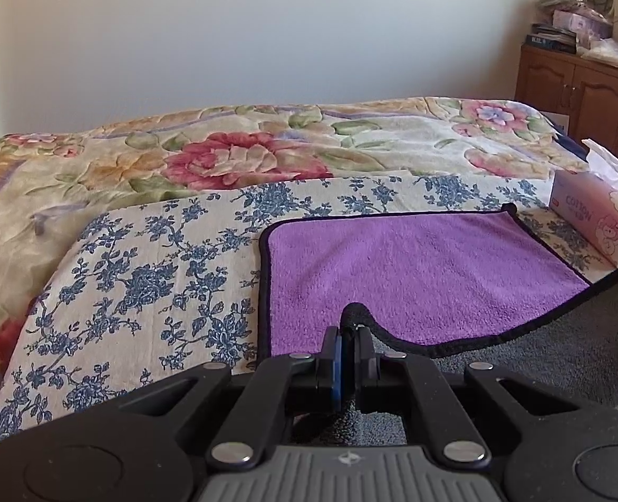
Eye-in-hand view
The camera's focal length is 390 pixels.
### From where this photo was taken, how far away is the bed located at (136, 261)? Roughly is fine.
34 cm

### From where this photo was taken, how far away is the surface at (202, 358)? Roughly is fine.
25 cm

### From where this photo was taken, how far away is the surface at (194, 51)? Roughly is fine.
137 cm

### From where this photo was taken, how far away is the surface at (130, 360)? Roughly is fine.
24 cm

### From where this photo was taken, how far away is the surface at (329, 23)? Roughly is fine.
139 cm

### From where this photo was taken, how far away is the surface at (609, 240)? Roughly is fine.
33 cm

